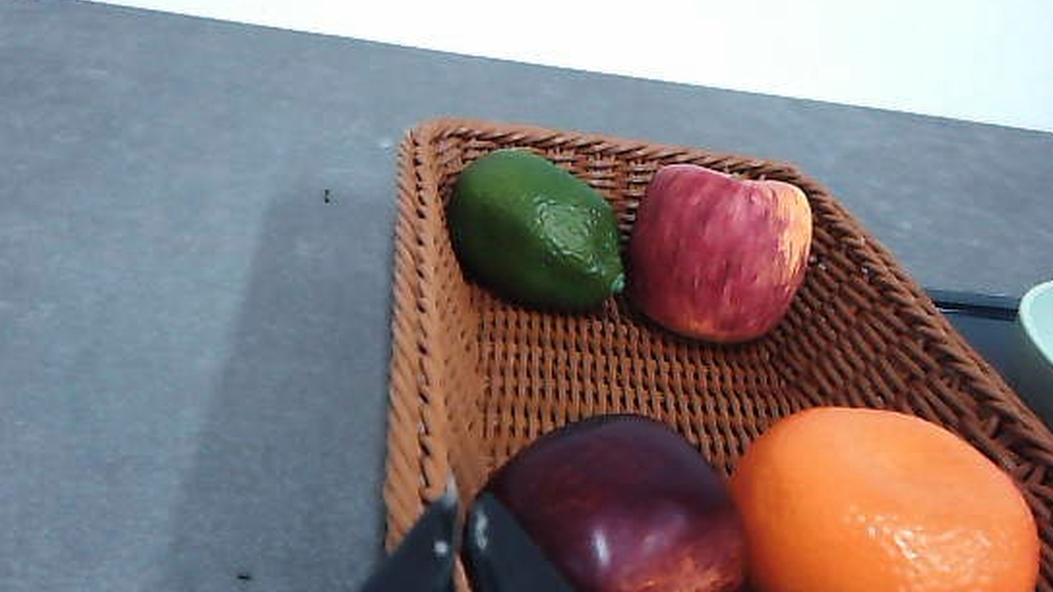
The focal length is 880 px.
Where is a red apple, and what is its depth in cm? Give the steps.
Position in the image: (721, 240)
Edge pixels: (629, 239), (805, 272)
Size in pixels = sqrt((805 - 629)^2 + (272 - 239)^2) = 179 px
Physical size: about 6.9 cm
Depth = focal length * physical size / size in pixels = 880 * 6.9 / 179 = 33.9 cm
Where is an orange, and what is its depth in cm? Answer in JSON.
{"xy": [893, 544], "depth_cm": 21.0}
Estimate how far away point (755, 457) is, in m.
0.242
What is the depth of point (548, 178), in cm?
36.0
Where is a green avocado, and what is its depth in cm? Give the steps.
Position in the image: (535, 235)
Edge pixels: (535, 153), (535, 306)
Size in pixels = 306 - 153 = 153 px
Physical size: about 6.4 cm
Depth = focal length * physical size / size in pixels = 880 * 6.4 / 153 = 36.8 cm
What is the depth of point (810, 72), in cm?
74.6
